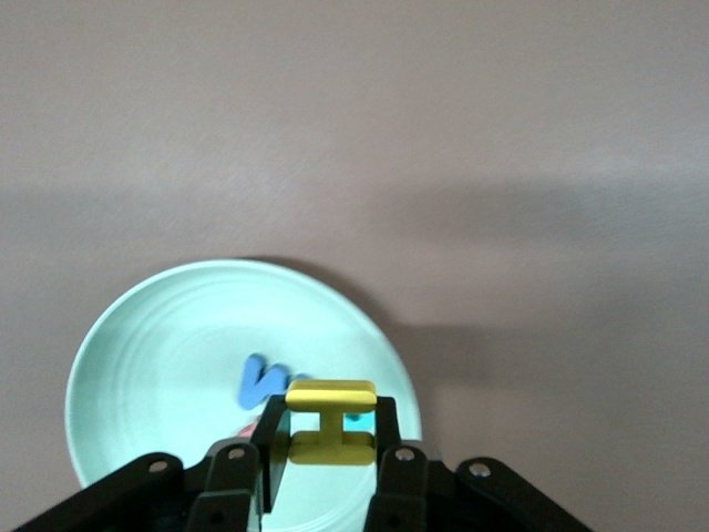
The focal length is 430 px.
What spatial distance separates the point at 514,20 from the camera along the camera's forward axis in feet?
0.727

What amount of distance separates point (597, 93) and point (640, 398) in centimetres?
17.3

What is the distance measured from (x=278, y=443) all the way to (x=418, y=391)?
13.0 cm

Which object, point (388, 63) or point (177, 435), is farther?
point (177, 435)

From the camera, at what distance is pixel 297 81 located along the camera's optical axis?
0.765ft

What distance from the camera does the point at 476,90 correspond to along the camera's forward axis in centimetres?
22.8

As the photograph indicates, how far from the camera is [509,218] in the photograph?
23.7 cm

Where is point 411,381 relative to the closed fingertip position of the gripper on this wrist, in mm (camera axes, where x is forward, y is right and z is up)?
(90, 42, -4)

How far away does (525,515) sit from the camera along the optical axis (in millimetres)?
93

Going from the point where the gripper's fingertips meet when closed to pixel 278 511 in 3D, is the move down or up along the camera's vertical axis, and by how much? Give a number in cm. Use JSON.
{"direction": "down", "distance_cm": 8.7}

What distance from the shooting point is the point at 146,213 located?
0.249 metres

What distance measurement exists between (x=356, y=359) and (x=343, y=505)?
0.093 meters

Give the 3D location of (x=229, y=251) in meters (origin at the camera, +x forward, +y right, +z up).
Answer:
(0.250, -0.074, 0.011)

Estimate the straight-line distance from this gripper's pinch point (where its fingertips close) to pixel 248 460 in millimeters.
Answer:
53

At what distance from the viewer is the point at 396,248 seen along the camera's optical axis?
24.3cm

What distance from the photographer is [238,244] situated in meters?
0.249

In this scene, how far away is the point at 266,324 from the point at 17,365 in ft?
0.548

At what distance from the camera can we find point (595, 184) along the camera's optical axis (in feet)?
0.759

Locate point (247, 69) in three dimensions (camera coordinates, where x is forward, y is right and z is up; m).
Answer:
(0.234, -0.060, 0.110)

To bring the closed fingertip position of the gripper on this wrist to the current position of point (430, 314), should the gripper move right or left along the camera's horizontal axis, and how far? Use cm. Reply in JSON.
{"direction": "right", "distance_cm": 5.2}

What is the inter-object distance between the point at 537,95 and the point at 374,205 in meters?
0.104

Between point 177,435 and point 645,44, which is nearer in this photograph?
point 645,44

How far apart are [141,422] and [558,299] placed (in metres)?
0.259

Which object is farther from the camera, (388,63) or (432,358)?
(432,358)

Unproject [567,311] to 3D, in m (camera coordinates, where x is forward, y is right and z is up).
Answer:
(0.243, 0.119, -0.023)
